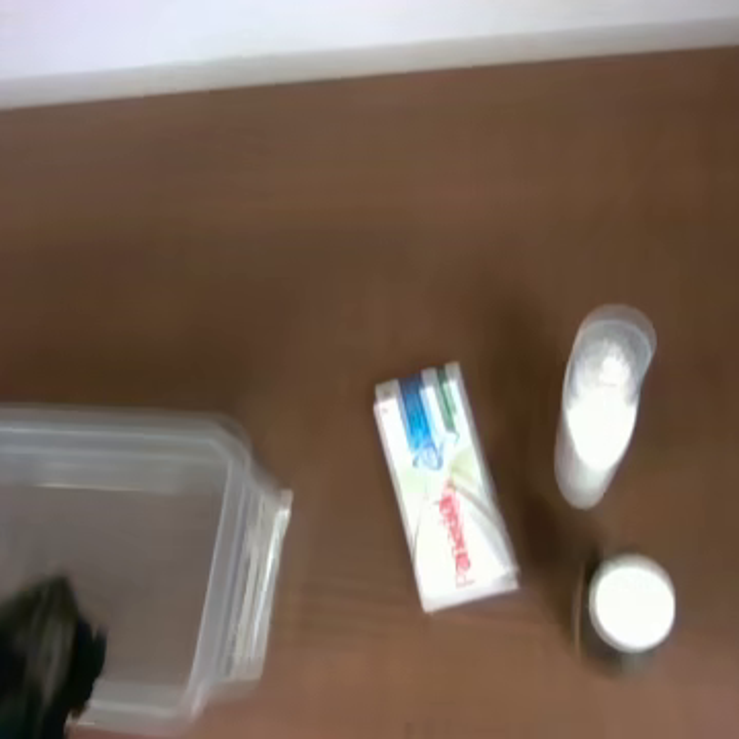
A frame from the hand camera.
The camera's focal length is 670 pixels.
How much more forward travel do the fingers need to be level with the white cap @ 633,594? Answer: 12.0 cm in the pointing direction.
Need the left-right offset of the white cap @ 633,594 wrt the fingertips. Answer: I'd say 8.7 cm right.
